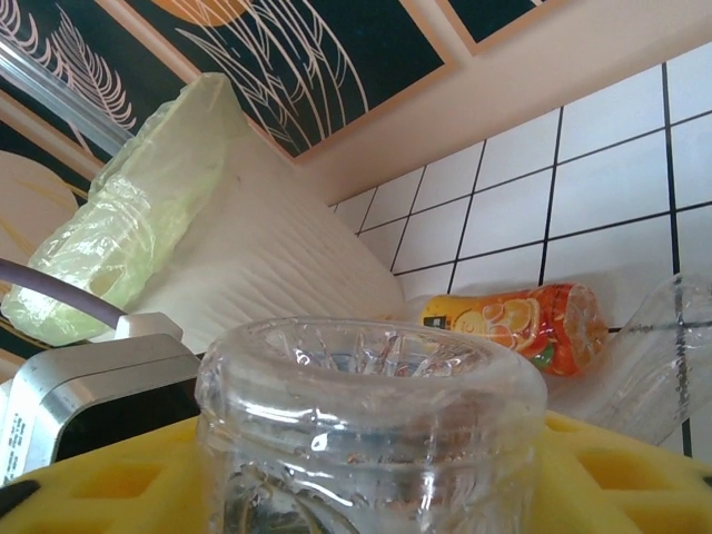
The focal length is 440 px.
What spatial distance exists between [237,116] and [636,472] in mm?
386

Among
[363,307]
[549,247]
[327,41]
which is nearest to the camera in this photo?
[549,247]

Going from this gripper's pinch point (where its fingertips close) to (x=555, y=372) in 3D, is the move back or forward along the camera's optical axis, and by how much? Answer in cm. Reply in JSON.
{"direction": "forward", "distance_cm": 20.1}

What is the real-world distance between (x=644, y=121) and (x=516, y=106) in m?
0.160

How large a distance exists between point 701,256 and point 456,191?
289 millimetres

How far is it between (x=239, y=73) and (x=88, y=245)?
429 millimetres

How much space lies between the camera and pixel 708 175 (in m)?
0.330

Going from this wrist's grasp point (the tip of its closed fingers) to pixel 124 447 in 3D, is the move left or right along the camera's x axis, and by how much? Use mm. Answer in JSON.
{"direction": "left", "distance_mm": 41}

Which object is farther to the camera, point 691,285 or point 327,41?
point 327,41

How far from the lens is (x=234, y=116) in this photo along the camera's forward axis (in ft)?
1.227

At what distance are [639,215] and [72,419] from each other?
0.396m

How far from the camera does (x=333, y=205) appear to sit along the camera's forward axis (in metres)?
0.802

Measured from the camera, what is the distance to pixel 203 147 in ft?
1.059

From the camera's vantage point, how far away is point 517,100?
52.4 centimetres

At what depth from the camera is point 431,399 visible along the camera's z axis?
0.062 meters

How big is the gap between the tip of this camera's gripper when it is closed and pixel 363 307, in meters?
0.343

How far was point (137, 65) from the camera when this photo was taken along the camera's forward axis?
0.669 metres

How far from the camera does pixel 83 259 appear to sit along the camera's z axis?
0.291 metres

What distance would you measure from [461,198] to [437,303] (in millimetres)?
214

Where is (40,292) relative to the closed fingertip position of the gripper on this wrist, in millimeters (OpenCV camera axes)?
(-127, -26, 79)

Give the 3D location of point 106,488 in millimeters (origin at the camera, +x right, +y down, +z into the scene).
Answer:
(-40, 35, 70)

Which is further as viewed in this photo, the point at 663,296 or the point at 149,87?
the point at 149,87

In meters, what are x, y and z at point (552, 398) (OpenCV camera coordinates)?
(0.141, 0.091, 0.313)

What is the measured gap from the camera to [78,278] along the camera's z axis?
0.296 m

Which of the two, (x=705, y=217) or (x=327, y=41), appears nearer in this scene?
(x=705, y=217)

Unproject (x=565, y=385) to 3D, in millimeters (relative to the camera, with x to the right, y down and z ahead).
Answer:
(150, 81, 312)

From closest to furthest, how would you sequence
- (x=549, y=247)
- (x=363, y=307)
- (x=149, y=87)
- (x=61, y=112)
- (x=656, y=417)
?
(x=656, y=417), (x=549, y=247), (x=363, y=307), (x=149, y=87), (x=61, y=112)
